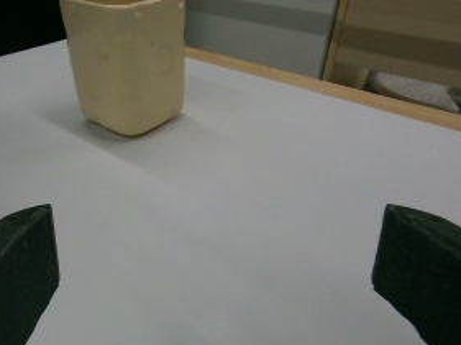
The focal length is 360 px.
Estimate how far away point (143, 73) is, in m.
0.289
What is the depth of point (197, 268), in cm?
20.3
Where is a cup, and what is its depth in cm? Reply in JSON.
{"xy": [125, 64], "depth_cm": 27.8}
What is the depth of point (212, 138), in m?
0.321
